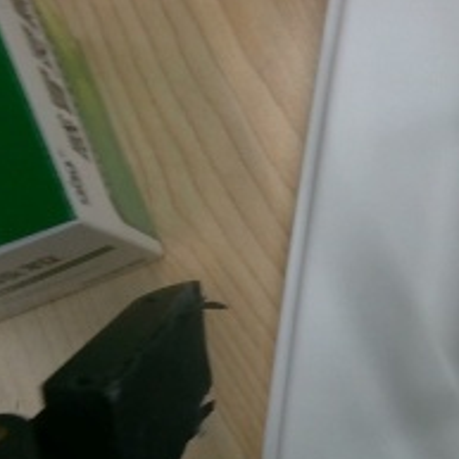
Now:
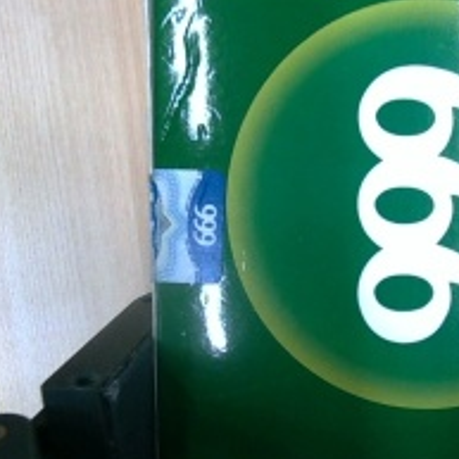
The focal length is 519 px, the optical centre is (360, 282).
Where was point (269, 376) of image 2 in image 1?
out of view
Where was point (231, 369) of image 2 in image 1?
out of view
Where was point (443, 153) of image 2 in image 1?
out of view
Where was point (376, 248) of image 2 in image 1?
out of view
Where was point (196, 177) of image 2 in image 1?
out of view
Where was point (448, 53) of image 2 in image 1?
out of view
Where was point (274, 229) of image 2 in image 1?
out of view
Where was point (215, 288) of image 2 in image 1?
out of view
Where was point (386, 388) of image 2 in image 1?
out of view
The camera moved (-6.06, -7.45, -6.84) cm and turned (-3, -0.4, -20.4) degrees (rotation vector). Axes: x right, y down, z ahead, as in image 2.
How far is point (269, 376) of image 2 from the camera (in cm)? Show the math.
Match in image 1: out of view, so can't triangulate
Estimated depth ≈ 7.7 cm
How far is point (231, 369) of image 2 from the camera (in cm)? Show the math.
Match in image 1: out of view, so can't triangulate
Estimated depth ≈ 7.7 cm
